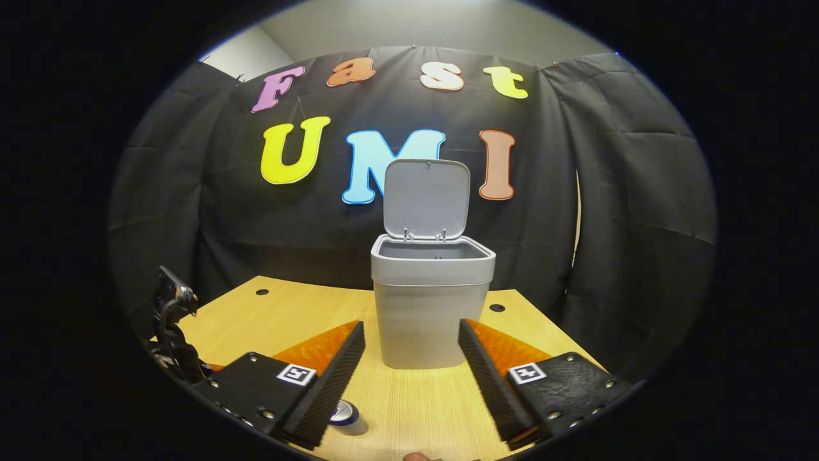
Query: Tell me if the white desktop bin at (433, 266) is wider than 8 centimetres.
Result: Yes
